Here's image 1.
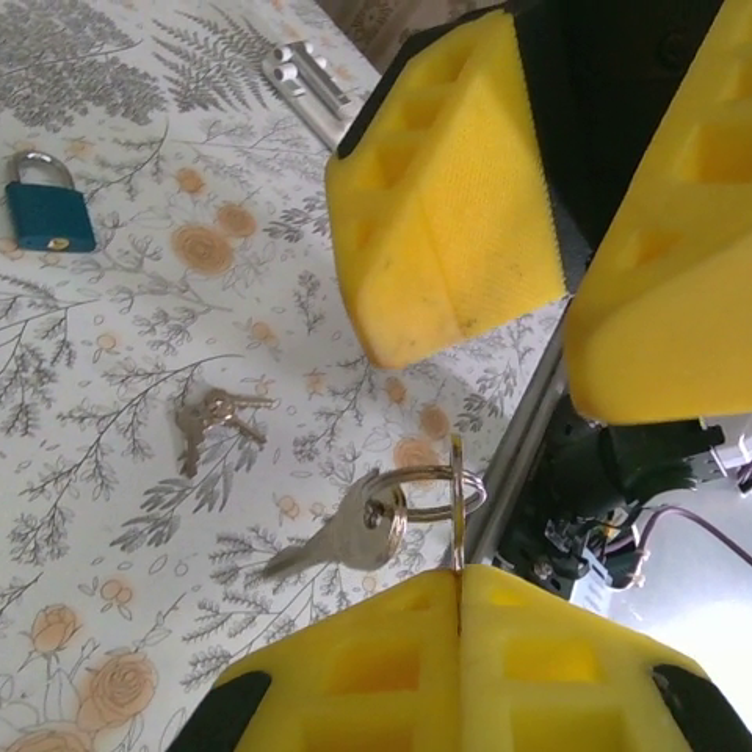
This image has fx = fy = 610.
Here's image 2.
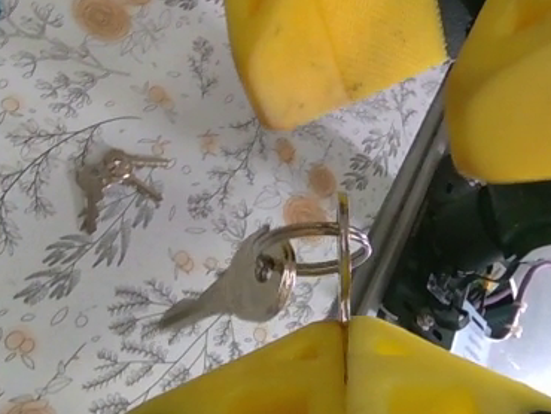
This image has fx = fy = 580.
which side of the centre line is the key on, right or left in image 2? left
